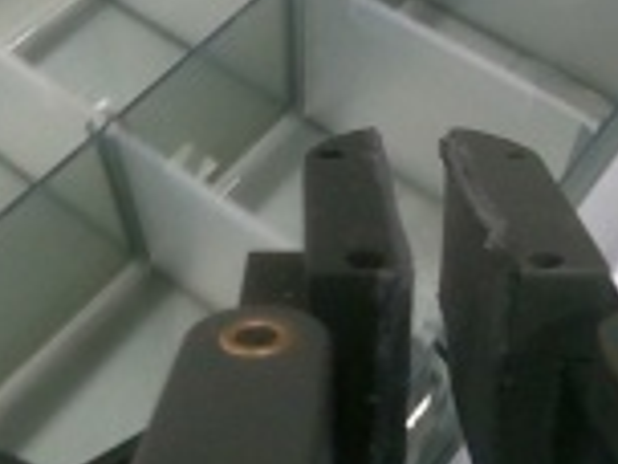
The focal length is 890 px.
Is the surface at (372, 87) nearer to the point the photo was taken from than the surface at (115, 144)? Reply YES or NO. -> NO
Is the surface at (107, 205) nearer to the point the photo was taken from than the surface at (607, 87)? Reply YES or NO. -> YES
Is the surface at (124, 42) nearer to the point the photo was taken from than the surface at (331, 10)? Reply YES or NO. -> NO
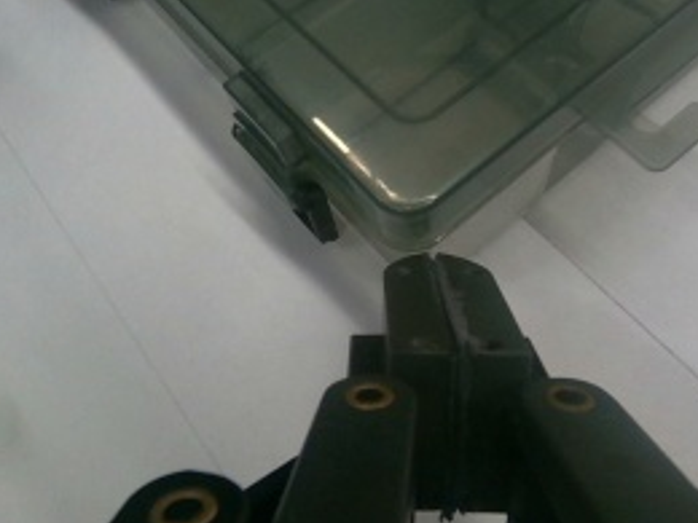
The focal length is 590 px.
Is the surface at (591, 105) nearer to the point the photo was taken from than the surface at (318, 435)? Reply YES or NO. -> NO
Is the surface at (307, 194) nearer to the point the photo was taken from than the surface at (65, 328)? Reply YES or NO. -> YES
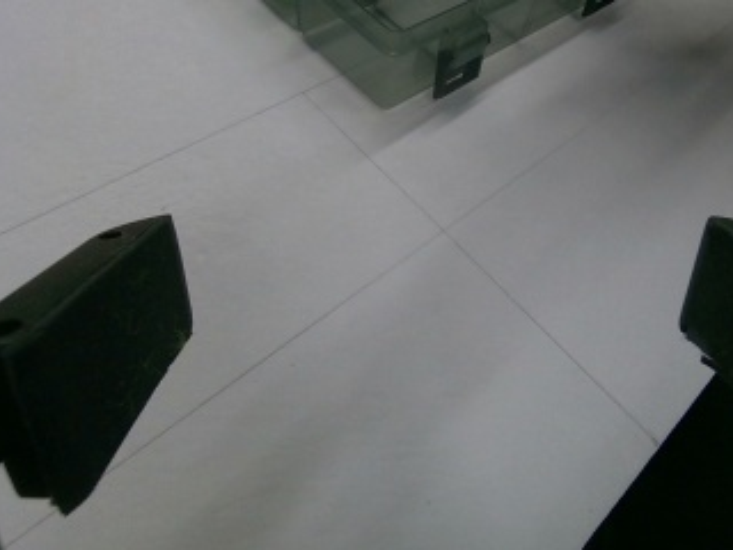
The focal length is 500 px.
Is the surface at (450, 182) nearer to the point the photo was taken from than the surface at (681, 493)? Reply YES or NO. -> NO
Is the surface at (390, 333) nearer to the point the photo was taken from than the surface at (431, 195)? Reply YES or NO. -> YES
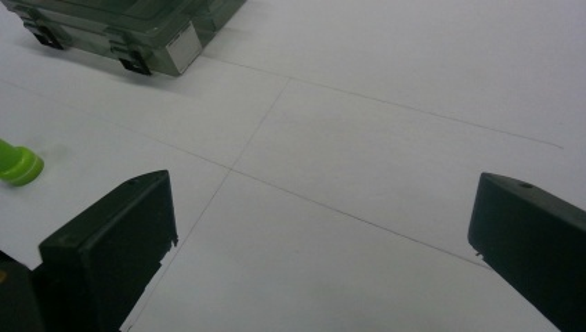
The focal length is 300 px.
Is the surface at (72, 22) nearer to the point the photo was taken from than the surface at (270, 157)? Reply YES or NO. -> NO
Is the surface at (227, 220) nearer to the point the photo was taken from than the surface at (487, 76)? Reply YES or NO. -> YES
